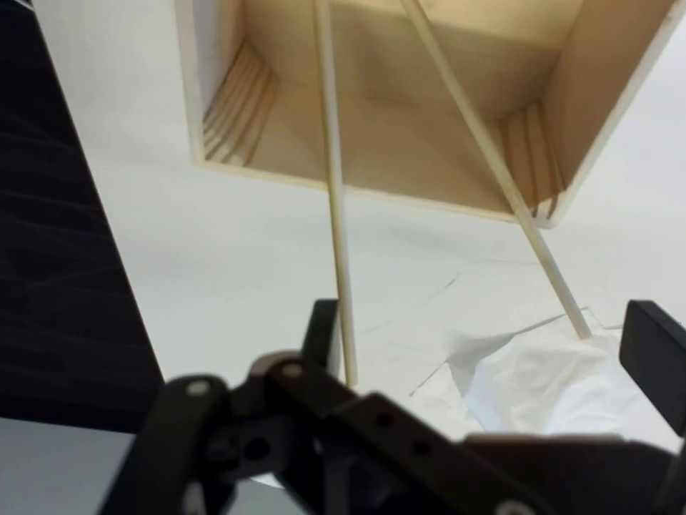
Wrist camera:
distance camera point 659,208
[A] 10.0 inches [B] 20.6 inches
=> [A] 10.0 inches
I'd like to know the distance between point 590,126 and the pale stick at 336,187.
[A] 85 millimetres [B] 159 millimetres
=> [A] 85 millimetres
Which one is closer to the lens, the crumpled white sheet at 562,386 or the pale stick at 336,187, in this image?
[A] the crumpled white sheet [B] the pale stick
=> [B] the pale stick
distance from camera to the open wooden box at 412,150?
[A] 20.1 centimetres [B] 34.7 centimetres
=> [A] 20.1 centimetres
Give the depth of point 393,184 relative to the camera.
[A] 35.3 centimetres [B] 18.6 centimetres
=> [B] 18.6 centimetres
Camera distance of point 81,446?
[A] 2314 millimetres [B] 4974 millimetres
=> [A] 2314 millimetres
